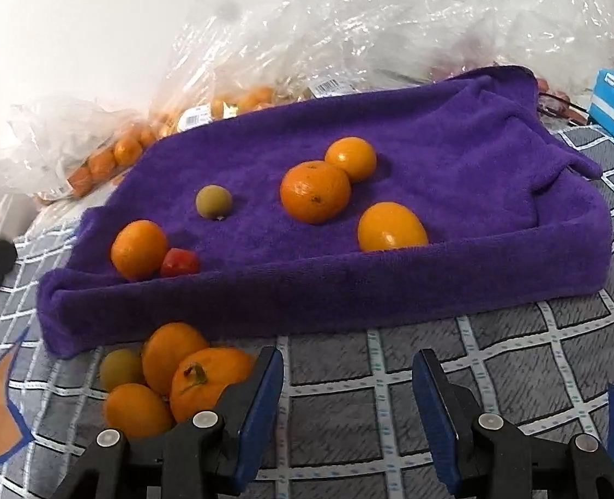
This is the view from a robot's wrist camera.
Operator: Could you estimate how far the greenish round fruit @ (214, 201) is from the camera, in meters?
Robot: 0.227 m
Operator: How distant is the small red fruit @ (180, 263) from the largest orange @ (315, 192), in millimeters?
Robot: 86 mm
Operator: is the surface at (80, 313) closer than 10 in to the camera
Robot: yes
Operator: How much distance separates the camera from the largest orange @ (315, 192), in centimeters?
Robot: 18.8 cm
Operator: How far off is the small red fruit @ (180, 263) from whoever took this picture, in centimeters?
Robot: 18.1 cm
